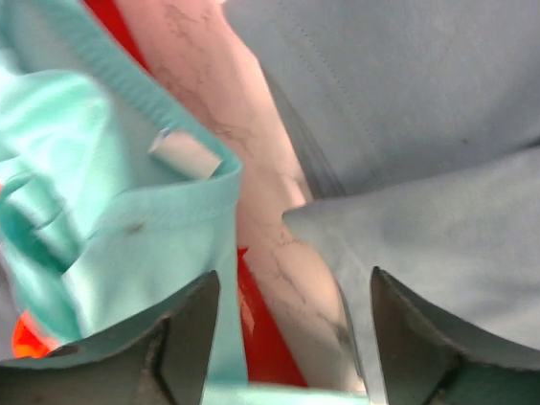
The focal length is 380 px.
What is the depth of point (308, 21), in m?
0.157
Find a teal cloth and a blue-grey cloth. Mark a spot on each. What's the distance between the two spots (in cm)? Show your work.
Teal cloth: at (103, 230), depth ≈ 12.8 cm
Blue-grey cloth: at (443, 114), depth ≈ 15.1 cm
Offset in the image plane ≈ 13.4 cm
Depth offset = 15.1 - 12.8 = 2.3 cm
Straight-line distance = √(offset in the image plane² + depth offset²) = √(13.4² + 2.3²) = 13.6 cm
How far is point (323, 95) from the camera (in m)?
0.169
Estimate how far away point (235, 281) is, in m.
0.167
